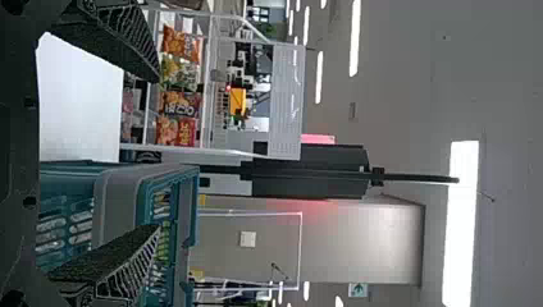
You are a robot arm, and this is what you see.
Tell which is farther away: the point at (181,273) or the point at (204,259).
point at (204,259)
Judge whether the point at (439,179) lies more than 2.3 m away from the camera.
Nope.
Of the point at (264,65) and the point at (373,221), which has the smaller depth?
point at (373,221)
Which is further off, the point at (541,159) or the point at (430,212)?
point at (430,212)
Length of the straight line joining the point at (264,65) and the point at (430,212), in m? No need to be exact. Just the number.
7.3
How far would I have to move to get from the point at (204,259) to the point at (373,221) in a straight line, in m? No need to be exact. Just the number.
1.5
